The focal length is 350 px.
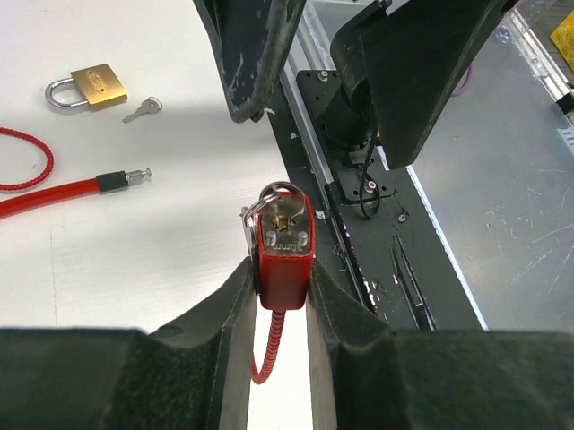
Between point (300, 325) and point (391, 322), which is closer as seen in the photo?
point (300, 325)

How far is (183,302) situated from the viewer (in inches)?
12.37

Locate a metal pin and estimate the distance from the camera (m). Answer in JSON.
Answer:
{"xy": [135, 177], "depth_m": 0.341}

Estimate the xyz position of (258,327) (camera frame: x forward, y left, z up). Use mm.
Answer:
(323, 28, -100)

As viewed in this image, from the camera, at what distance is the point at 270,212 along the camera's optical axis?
0.115 metres

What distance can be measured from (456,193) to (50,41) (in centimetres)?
52.5

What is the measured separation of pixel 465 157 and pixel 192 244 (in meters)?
0.400

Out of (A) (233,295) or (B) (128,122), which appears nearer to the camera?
(A) (233,295)

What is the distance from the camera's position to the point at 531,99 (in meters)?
0.610

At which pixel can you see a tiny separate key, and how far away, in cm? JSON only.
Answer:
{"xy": [142, 109], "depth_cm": 38.5}

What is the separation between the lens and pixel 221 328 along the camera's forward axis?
75mm

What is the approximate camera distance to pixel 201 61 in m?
0.439

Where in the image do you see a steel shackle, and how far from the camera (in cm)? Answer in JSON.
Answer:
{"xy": [85, 87], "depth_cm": 36.2}

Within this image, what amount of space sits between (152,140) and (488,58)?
0.607 metres

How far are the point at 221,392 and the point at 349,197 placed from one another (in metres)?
0.350

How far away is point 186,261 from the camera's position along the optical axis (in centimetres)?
33.0

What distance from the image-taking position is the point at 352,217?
400 mm

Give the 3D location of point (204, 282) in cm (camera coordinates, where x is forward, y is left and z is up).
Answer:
(32.7, 8.0, -5.9)

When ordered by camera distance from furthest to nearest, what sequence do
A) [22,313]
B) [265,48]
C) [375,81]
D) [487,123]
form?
[487,123]
[22,313]
[375,81]
[265,48]

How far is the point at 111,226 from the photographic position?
0.325 metres

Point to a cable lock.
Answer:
(287, 240)

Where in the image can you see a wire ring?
[276,202]
